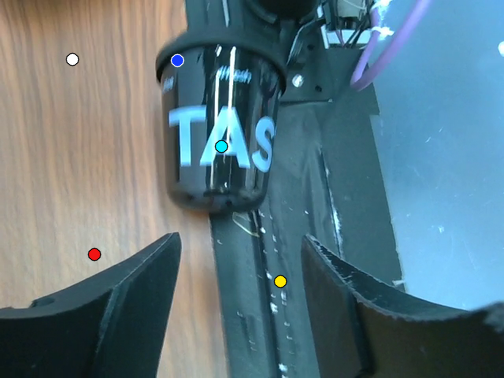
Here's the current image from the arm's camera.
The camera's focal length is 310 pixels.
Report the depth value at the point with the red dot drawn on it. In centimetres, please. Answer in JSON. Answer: {"answer_cm": 20.9}
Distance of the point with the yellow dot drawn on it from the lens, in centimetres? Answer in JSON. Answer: {"answer_cm": 23.2}
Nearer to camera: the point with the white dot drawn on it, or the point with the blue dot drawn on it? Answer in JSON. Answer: {"answer": "point with the blue dot drawn on it"}
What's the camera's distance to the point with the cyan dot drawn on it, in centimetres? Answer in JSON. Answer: {"answer_cm": 17.2}
